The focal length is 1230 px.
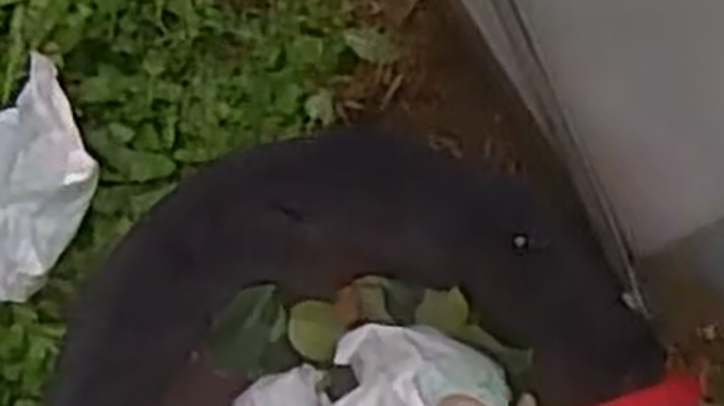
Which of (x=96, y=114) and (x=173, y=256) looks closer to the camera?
(x=173, y=256)

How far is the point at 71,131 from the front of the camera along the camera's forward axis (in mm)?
858

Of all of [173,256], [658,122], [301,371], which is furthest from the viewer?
[301,371]

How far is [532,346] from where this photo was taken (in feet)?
2.758

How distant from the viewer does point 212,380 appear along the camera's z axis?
0.895 m

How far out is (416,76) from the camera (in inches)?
37.66

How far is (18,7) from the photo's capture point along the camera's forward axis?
95.5 cm

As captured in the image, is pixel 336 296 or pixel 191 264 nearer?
pixel 191 264

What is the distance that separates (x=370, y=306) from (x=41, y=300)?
0.841 ft

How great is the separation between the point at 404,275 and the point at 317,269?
0.212ft

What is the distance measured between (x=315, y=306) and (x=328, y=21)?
0.225 meters

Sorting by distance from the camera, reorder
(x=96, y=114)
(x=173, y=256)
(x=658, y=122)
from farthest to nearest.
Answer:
(x=96, y=114) > (x=173, y=256) > (x=658, y=122)

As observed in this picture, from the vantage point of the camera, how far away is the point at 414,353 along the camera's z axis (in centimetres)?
82.9

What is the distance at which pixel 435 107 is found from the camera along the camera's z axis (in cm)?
95.3

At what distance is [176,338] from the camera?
80.9cm

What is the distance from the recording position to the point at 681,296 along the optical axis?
2.398ft

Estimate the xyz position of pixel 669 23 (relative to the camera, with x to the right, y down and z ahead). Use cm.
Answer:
(13.2, -7.7, 54.4)

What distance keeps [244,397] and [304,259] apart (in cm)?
10.6

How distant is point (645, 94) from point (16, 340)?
0.537m

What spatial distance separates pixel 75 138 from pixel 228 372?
0.204m

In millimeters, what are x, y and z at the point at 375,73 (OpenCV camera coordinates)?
(10, -100, 955)

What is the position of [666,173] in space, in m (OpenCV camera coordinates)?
(0.154, -0.014, 0.638)

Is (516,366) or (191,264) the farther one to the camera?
(516,366)
